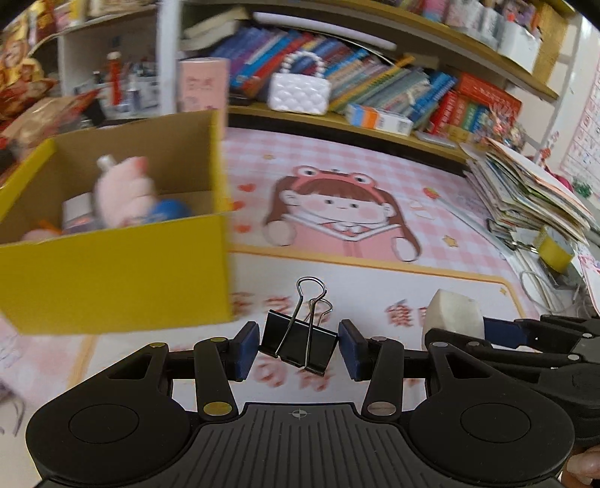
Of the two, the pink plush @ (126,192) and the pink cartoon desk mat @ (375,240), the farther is the pink cartoon desk mat.
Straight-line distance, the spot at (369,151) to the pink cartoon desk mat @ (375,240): 31.5 cm.
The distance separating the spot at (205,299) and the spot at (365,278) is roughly 17.8 cm.
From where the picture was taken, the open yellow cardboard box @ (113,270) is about 15.7 cm away.
